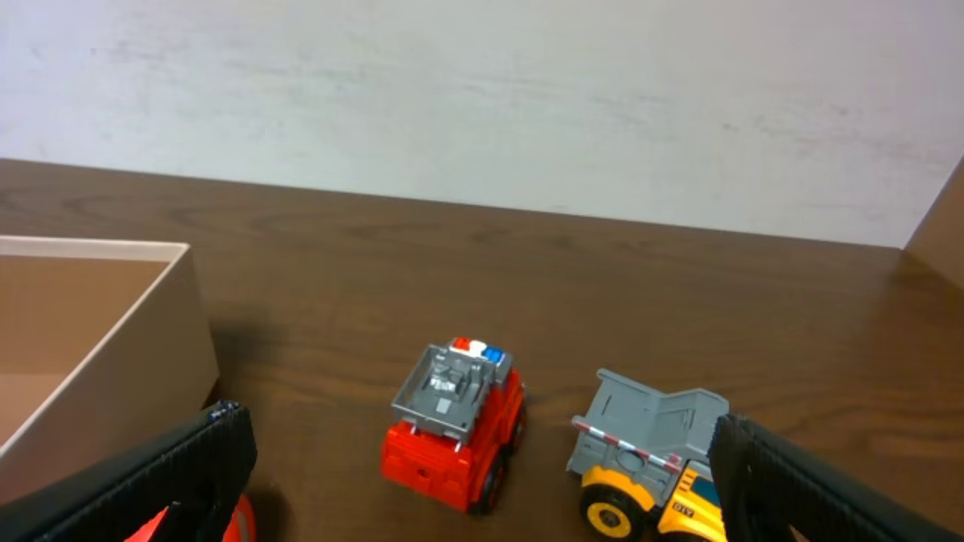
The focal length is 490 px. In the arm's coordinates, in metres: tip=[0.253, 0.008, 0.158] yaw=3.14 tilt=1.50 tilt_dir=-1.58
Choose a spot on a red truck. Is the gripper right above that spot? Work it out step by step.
Red truck: at (457, 431)
Where the gripper would land: below the picture
Error right in the picture: about -0.005 m
Error up in the picture: about 0.088 m
Picture right, in the arm's axes = (cos(yaw), sin(yaw)) = (cos(3.14), sin(3.14)) = (-1.000, 0.002)
Picture up, in the arm's axes = (-sin(yaw), cos(yaw)) = (-0.002, -1.000)
Move = error right * picture right + error up * picture up = -0.005 * (-1.000, 0.002) + 0.088 * (-0.002, -1.000) = (0.005, -0.088) m
Target = tip + move = (0.253, 0.008) + (0.005, -0.088) = (0.258, -0.080) m
Distance to move = sqrt(0.005^2 + (-0.088)^2) = 0.088 m
Lined up (within 0.02 m)? 0.088 >= 0.02, so no
